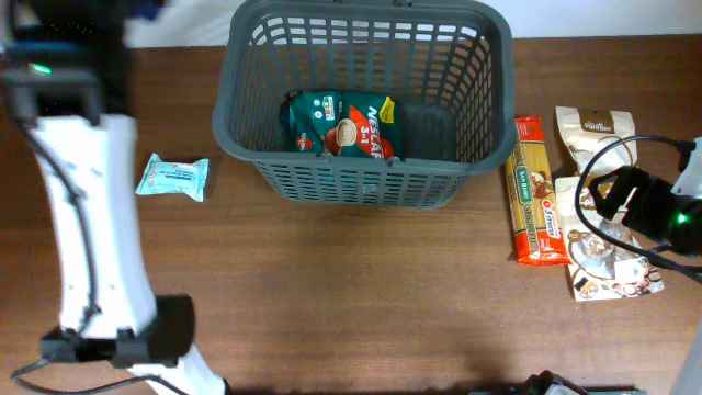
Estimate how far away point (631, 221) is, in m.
0.573
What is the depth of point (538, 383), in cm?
70.7
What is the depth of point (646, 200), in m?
0.569
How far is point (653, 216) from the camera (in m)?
0.575
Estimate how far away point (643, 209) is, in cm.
57.1
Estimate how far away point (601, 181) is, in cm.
63.7
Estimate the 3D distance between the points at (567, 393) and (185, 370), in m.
0.479
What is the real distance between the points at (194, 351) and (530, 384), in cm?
46.7
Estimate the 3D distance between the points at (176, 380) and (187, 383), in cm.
2.4
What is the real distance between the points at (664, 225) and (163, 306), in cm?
54.1
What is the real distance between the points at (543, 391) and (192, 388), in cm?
46.8
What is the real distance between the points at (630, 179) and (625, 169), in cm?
1.2
